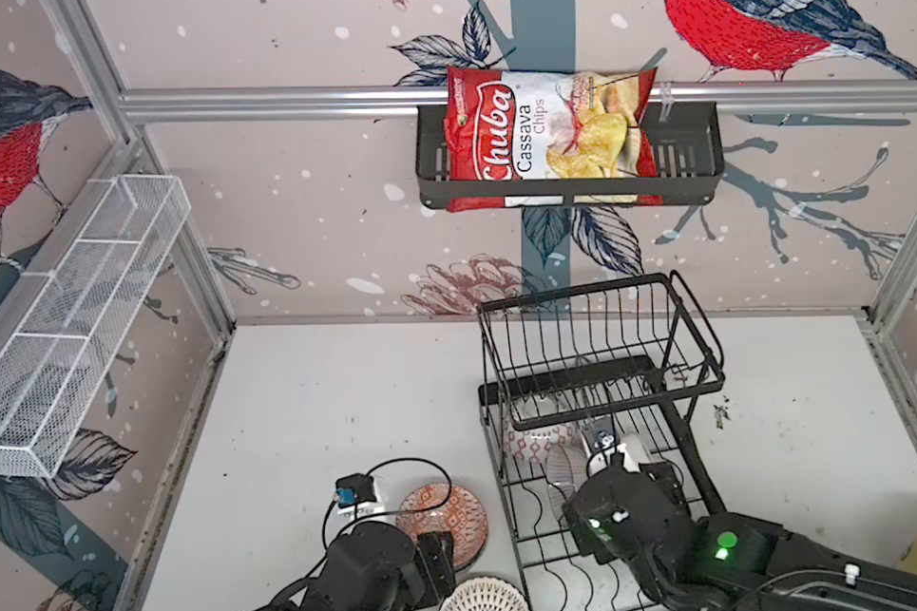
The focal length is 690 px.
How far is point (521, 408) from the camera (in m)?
1.01
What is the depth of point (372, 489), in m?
0.70
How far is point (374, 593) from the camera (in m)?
0.57
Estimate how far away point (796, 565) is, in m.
0.52
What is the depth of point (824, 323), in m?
1.23
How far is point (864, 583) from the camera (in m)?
0.50
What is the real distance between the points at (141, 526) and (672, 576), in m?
0.82
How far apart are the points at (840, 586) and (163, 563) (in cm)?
86.1
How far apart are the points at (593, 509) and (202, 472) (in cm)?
71.0
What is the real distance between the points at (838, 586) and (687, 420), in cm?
46.9
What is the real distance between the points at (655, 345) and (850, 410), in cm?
39.8
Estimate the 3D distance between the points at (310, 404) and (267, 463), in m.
0.12
